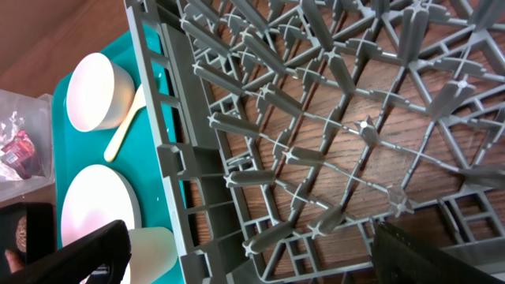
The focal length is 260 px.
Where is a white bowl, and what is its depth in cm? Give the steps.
Location: (100, 91)
Edge pixels: (81, 130), (114, 64)
Span in the image = √((114 - 81)² + (130 - 64)²) = 74 px
Real span ≈ 11.2 cm
Depth = focal length · real span / span in the image = 260 · 11.2 / 74 = 39.4 cm
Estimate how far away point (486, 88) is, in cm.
19.4
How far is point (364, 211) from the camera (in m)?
0.233
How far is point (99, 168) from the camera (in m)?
0.397
